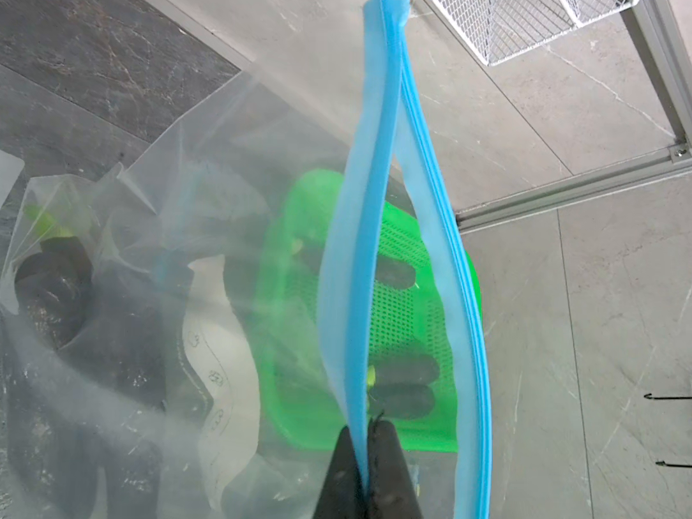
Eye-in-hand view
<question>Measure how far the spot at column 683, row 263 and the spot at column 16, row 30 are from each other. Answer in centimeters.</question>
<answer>86.3cm.</answer>
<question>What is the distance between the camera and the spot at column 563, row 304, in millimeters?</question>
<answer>741mm.</answer>
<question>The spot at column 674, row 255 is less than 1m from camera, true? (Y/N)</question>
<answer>Y.</answer>
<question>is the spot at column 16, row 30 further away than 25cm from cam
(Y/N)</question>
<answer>Y.</answer>
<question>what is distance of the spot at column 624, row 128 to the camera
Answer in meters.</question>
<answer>0.608m.</answer>
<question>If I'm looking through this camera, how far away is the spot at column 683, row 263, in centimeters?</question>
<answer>62.2cm.</answer>
